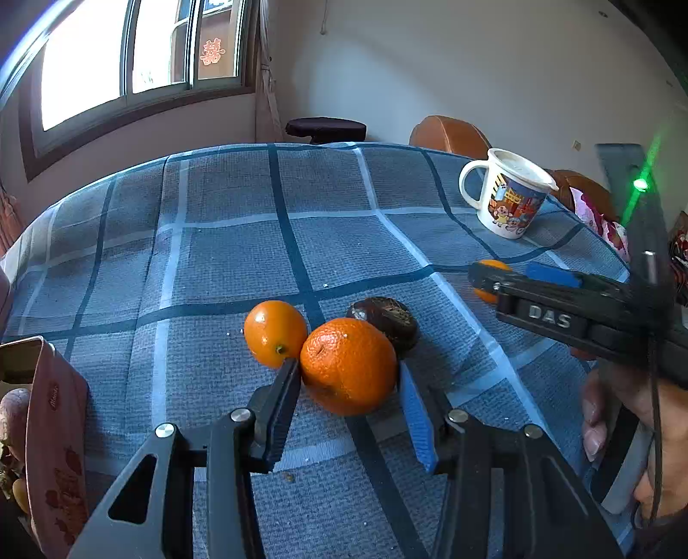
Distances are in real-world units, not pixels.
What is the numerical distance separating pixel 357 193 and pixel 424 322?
176 millimetres

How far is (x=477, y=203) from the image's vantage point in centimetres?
31.3

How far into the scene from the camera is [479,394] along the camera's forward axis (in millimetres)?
140

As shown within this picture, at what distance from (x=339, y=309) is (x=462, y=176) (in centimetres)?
25.2

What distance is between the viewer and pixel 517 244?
0.956ft

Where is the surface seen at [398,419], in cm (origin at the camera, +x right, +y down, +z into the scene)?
(2.8, 6.6, 12.8)

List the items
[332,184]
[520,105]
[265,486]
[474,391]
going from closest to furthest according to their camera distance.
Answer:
[265,486]
[474,391]
[332,184]
[520,105]

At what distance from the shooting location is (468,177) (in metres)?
0.31

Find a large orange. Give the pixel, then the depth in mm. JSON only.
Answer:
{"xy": [347, 366], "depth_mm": 106}

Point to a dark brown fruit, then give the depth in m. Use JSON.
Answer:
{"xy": [384, 320], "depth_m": 0.143}

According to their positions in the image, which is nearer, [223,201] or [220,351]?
[220,351]

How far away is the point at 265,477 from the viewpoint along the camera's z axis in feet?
0.32

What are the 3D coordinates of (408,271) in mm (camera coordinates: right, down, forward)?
(51, -21, 213)

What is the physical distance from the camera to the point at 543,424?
0.390 ft

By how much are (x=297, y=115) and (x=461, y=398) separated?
261.1cm

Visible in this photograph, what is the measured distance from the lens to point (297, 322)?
131 mm

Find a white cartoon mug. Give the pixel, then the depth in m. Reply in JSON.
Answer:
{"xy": [508, 196], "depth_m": 0.256}

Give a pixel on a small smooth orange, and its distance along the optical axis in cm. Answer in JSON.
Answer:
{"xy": [275, 332], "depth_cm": 12.3}

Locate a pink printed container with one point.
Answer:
(51,430)

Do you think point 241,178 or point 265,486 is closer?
point 265,486

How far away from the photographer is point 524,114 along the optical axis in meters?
1.56

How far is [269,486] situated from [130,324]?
5.83 inches

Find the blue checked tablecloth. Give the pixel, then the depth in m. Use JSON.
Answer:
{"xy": [224, 257], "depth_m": 0.198}
